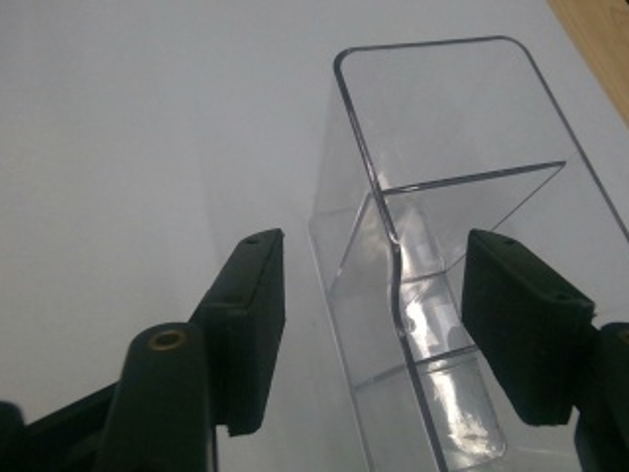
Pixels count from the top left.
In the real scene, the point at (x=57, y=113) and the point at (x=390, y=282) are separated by 20.2 cm, point to point.
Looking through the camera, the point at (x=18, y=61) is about 23.2 cm away.
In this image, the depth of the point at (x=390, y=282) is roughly 11.4 cm.
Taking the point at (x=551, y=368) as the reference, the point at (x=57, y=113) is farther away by 15.1 cm.
